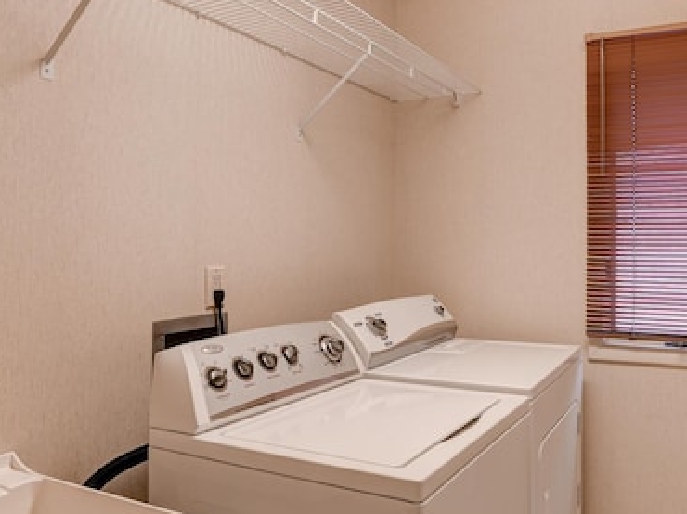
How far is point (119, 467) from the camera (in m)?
1.466
